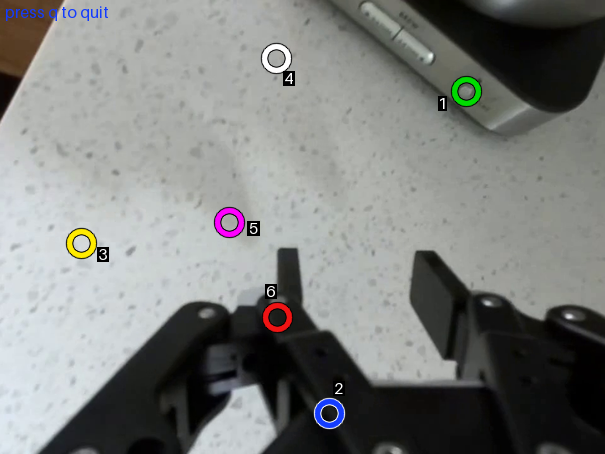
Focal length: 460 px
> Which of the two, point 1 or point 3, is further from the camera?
Point 1.
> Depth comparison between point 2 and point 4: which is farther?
Point 4.
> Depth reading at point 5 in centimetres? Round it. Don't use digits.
Nineteen centimetres.
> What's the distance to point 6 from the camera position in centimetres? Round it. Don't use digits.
Twelve centimetres.
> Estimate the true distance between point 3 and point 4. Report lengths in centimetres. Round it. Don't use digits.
Twelve centimetres.
